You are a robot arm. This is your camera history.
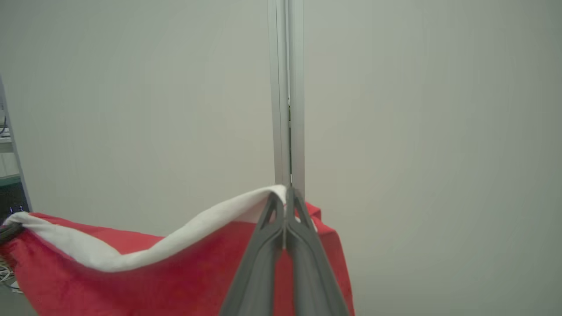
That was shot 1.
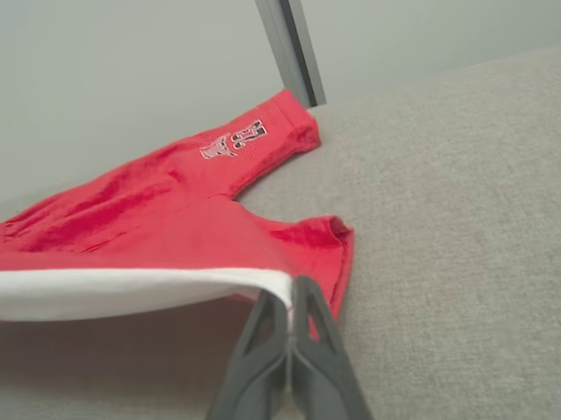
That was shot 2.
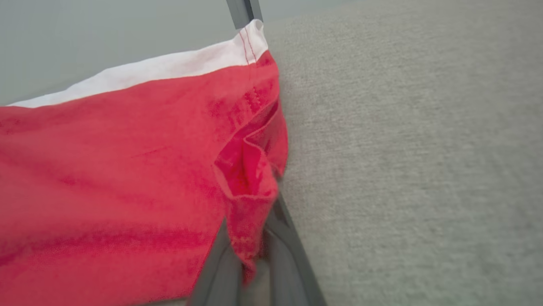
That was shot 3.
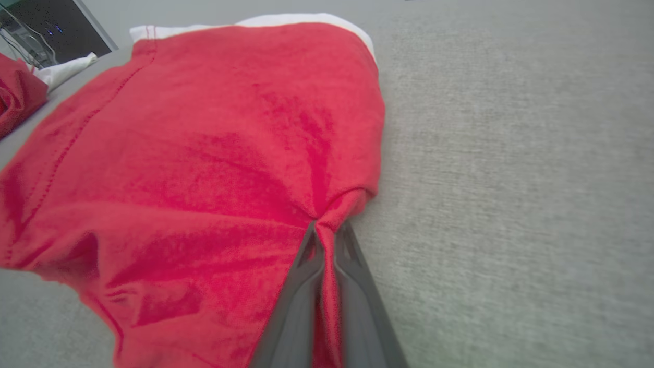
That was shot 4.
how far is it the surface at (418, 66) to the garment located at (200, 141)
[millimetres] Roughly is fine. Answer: 137 mm
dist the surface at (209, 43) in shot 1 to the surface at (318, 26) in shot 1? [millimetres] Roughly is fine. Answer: 255 mm
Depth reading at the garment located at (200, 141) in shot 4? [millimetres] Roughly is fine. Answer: 135 mm
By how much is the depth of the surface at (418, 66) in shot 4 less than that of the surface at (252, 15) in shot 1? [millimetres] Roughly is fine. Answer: 300 mm
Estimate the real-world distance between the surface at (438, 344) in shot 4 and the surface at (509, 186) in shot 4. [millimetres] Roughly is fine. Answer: 66 mm
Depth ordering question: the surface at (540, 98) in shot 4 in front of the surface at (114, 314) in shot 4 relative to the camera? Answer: No
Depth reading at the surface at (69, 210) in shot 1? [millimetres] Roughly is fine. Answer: 752 mm
